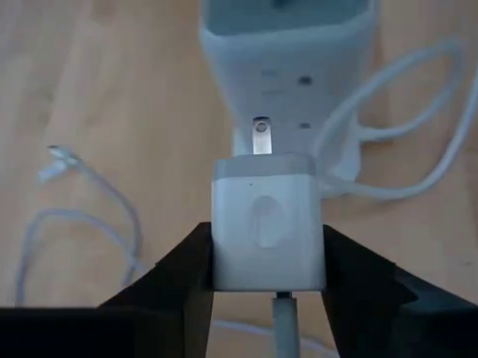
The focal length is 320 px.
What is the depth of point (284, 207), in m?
0.09
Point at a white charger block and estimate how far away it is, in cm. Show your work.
Position in the image: (266, 224)
Opposite edges: (268, 154), (268, 290)
Size in the image = 290 − 154 = 136 px
Actual size ≈ 3.8 cm
Depth = focal length × actual size ÷ size in the image = 320 × 3.8 ÷ 136 = 8.9 cm
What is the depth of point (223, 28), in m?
0.12
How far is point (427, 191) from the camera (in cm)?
21.9
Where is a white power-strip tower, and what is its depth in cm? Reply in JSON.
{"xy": [289, 50], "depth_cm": 11.3}
